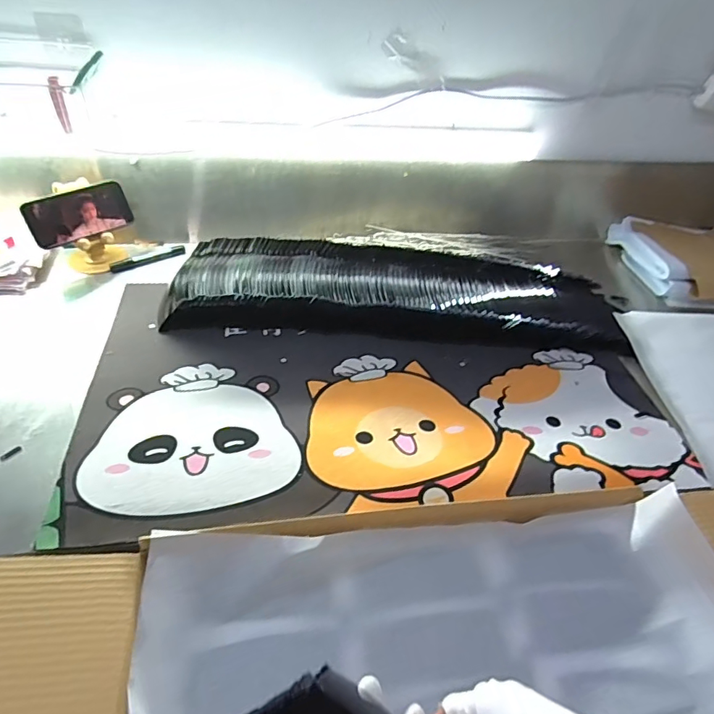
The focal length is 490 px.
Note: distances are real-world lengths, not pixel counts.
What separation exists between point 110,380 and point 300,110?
1.971 feet

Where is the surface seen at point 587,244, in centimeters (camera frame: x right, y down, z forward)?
(52.7, -25.7, 111.4)

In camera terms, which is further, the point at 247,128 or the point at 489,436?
the point at 247,128

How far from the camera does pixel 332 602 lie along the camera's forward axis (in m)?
0.505

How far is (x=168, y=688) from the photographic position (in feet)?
1.439

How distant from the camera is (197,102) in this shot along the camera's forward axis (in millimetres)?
913

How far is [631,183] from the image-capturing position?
126.9 centimetres

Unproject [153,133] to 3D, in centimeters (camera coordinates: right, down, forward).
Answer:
(-38.8, -42.6, 93.1)

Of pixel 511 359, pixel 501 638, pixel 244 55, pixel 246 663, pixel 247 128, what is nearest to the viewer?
pixel 246 663

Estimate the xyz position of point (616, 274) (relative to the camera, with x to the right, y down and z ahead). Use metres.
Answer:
(0.566, -0.180, 1.066)

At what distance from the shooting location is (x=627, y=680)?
1.622 feet

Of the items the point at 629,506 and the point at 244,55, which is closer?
the point at 629,506

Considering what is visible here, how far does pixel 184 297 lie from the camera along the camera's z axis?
2.400ft

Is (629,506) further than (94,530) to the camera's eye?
Yes

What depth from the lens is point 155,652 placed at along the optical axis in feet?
1.477

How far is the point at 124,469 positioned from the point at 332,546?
264 mm

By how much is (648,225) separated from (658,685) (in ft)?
3.134

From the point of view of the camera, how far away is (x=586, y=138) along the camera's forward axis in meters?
1.006

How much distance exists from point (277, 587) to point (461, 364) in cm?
42.0

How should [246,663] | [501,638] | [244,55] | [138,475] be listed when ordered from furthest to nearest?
[244,55] → [138,475] → [501,638] → [246,663]

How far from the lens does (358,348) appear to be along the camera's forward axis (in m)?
0.769

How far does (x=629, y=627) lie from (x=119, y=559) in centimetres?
53.5

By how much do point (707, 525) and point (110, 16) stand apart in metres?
1.142
